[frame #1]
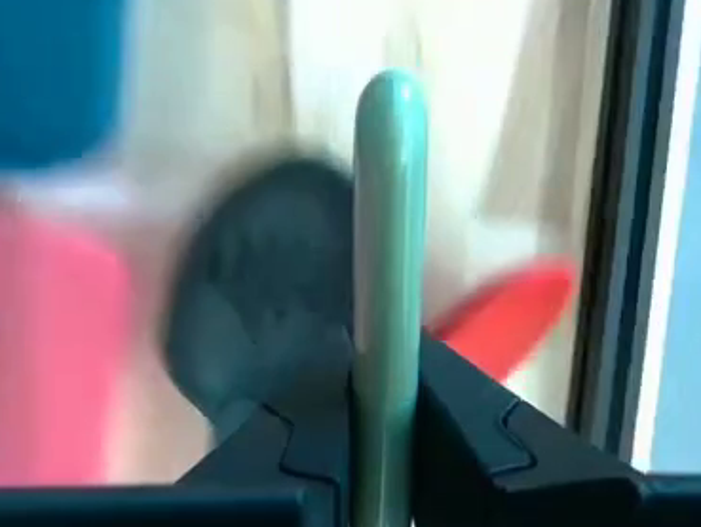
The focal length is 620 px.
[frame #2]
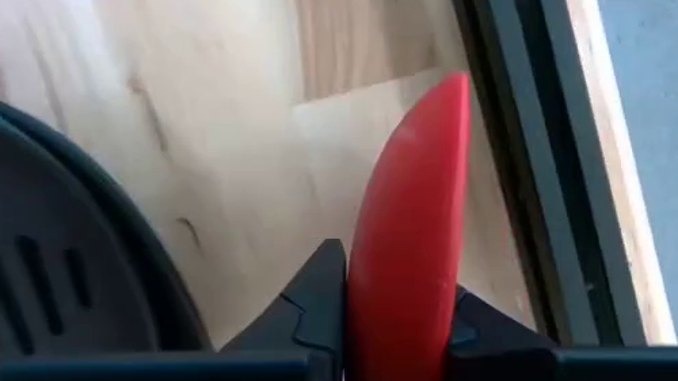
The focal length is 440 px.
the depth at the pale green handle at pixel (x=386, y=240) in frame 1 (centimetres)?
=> approximately 7.6 cm
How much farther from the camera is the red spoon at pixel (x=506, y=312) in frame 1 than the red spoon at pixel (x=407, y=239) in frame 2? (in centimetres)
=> 14.6 cm
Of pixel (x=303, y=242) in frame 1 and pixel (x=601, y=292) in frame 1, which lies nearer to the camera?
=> pixel (x=303, y=242) in frame 1
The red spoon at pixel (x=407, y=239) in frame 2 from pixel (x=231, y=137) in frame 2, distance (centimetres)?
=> approximately 7.6 cm
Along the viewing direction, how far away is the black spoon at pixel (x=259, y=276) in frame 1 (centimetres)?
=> approximately 22.4 cm
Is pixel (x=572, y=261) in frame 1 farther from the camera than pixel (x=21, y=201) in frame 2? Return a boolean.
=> true
